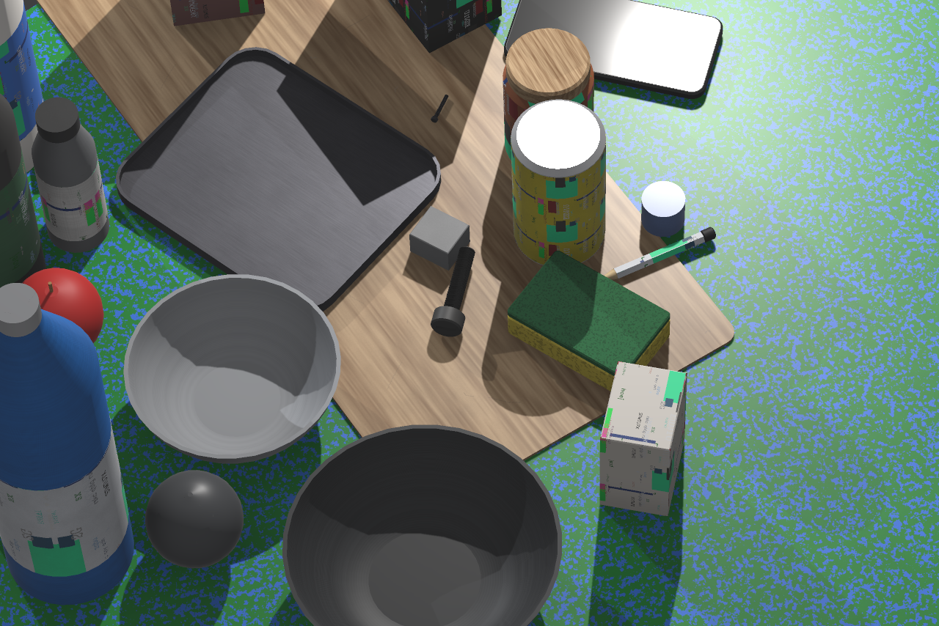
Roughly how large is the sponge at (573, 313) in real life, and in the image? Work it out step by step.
True span ≈ 10.2 cm
Opposite edges: (526, 286), (651, 358)
Span in pixels = √((651 - 526)² + (358 - 286)²) = 144 px
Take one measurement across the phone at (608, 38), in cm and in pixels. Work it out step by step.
True span ≈ 15.3 cm
Opposite edges: (512, 18), (713, 60)
Span in pixels = √((713 - 512)² + (60 - 18)²) = 205 px
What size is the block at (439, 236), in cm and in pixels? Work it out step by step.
True span ≈ 3.5 cm
Opposite edges: (428, 260), (450, 216)
Span in pixels = √((450 - 428)² + (260 - 216)²) = 49 px
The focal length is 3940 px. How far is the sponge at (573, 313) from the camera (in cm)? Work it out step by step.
Distance from the camera = focal length × true span / span in pixels = 3940 × 10.2 / 144 = 279.1 cm
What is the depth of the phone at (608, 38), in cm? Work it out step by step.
Distance from the camera = focal length × true span / span in pixels = 3940 × 15.3 / 205 = 294.1 cm
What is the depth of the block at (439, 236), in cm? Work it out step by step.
Distance from the camera = focal length × true span / span in pixels = 3940 × 3.5 / 49 = 281.4 cm
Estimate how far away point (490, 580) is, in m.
2.67
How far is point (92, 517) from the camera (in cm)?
259.8
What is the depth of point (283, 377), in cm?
276.8
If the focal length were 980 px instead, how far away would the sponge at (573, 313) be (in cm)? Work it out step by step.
Distance from the camera = focal length × true span / span in pixels = 980 × 10.2 / 144 = 69.4 cm
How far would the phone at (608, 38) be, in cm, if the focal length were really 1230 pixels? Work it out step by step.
Distance from the camera = focal length × true span / span in pixels = 1230 × 15.3 / 205 = 91.8 cm
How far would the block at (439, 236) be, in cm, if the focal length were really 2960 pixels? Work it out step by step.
Distance from the camera = focal length × true span / span in pixels = 2960 × 3.5 / 49 = 211.4 cm
